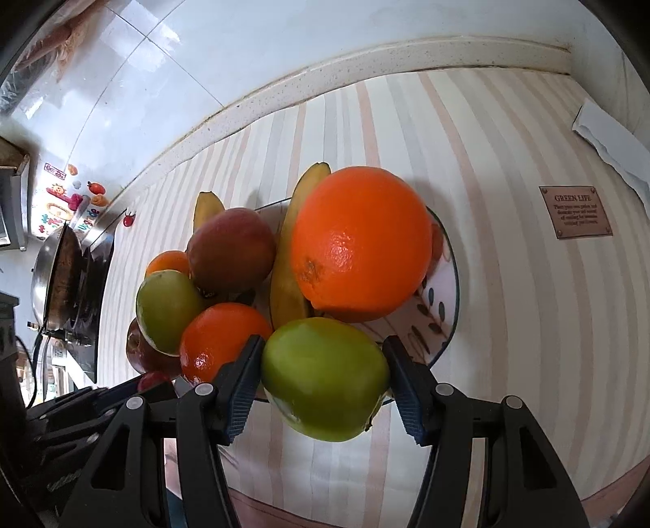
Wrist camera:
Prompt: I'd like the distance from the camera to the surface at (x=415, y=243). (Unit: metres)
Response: about 0.111 metres

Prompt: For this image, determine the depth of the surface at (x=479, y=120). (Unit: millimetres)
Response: about 177 millimetres

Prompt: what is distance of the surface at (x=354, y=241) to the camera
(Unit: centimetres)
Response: about 10.9 centimetres

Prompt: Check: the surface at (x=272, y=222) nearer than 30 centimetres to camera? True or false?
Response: true

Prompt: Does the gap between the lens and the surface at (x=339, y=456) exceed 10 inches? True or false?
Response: false

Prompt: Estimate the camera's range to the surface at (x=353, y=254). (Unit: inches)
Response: about 4.3 inches

